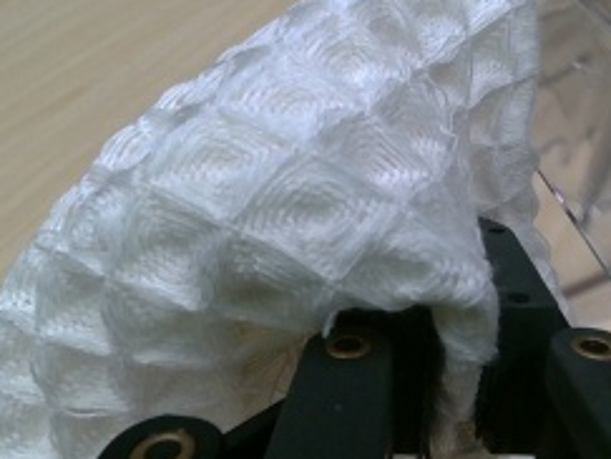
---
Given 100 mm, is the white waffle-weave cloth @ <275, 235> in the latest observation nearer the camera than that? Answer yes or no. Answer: Yes.
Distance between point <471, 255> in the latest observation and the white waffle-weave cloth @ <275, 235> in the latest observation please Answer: Approx. 28 mm.
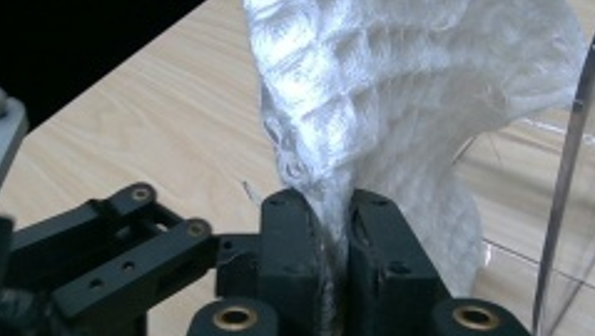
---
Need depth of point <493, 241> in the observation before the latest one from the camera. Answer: Approx. 100 mm.
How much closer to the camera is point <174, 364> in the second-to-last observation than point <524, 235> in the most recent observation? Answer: 159 mm.
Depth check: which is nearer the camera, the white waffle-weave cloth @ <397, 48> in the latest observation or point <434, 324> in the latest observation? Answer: Point <434, 324> in the latest observation.
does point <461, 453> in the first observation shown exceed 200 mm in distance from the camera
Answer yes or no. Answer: No.
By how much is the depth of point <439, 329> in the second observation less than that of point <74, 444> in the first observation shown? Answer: 31 mm.
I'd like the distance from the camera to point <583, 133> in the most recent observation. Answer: Approx. 130 mm.
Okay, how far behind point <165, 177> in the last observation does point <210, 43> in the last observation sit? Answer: Approx. 101 mm.
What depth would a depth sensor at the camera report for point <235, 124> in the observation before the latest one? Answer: Approx. 80 mm.
